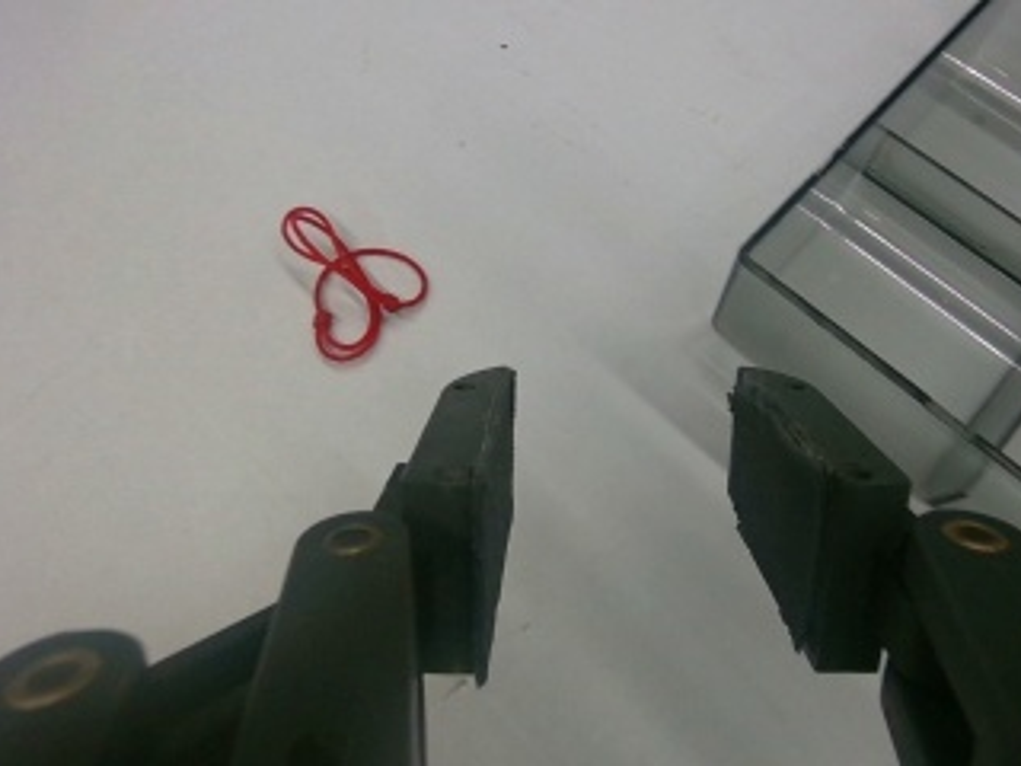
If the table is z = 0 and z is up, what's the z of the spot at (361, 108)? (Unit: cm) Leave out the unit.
0.0
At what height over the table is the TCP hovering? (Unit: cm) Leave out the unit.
5.0
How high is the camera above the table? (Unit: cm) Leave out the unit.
15.9
